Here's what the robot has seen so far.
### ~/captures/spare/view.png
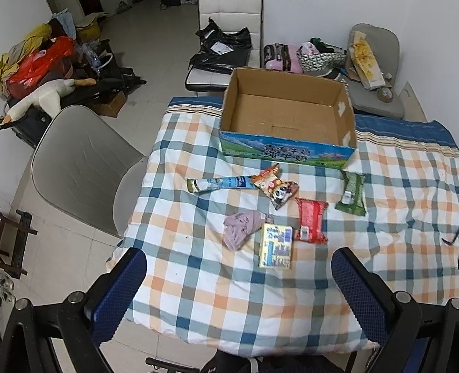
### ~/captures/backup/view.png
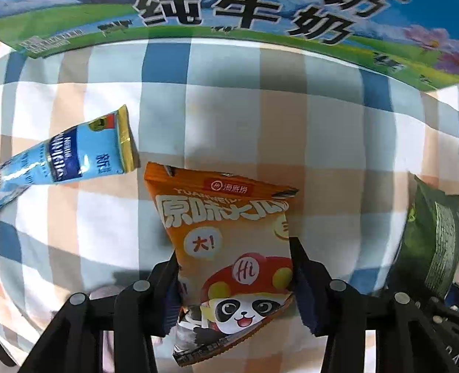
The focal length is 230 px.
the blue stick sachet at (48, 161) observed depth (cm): 10.8
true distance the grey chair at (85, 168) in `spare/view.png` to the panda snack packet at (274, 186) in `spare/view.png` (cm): 70.7
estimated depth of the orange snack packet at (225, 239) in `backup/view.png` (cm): 9.1
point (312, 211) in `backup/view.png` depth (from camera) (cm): 12.4
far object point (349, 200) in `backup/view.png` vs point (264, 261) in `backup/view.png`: point (349, 200) in `backup/view.png`
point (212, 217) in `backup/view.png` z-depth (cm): 9.5
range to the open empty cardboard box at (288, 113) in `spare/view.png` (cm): 67.1
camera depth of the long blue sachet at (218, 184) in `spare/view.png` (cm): 55.6
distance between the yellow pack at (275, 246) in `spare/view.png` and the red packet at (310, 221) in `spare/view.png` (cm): 10.7
